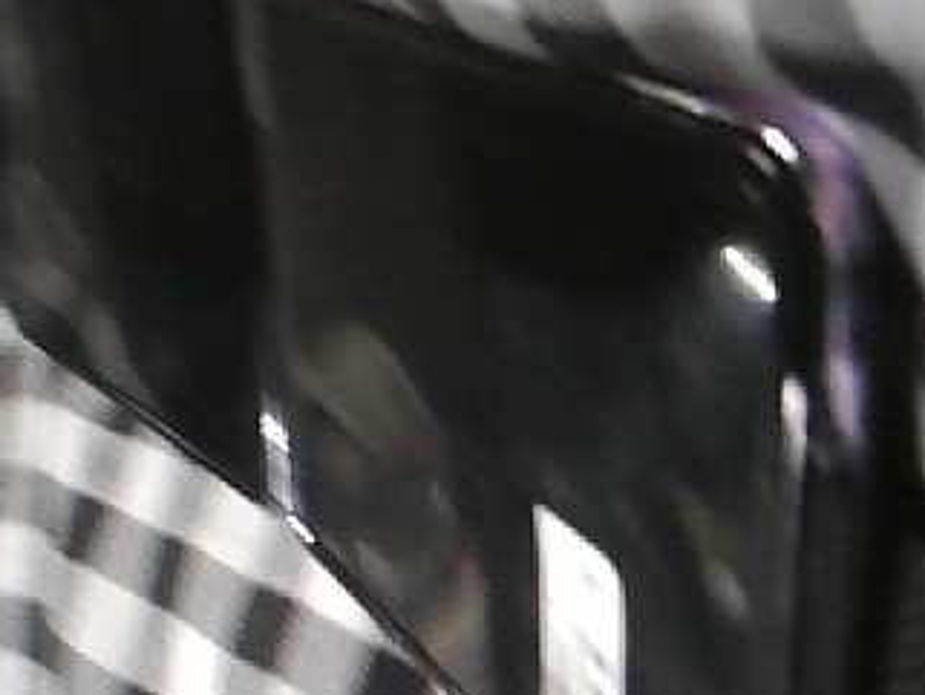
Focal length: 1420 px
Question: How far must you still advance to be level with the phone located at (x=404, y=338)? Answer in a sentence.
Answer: I'd say 21 mm.

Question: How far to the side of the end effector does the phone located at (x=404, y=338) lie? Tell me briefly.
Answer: For the phone located at (x=404, y=338): 5 mm right.

